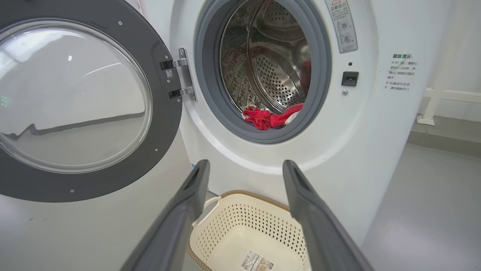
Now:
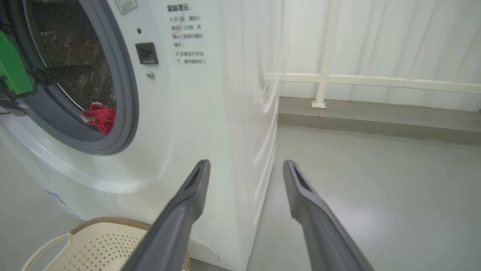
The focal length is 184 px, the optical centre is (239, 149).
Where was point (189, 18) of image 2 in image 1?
[408, 63]
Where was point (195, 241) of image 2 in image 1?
hidden
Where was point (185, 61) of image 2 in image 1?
[391, 87]
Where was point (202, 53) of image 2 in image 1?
[408, 84]
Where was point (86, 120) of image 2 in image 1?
[244, 117]
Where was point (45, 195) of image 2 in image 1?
[175, 168]
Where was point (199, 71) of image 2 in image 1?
[400, 95]
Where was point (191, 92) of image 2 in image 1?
[384, 107]
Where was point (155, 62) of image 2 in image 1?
[354, 85]
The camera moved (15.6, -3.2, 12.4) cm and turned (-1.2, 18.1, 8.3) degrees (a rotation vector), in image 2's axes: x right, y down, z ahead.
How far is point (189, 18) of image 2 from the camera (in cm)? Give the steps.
In image 1: (408, 63)
Lens distortion: too large to triangulate
Depth by eye ≈ 14.6 cm
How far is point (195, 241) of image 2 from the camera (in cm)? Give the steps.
In image 1: hidden, so can't triangulate
Depth by eye ≈ 36.8 cm
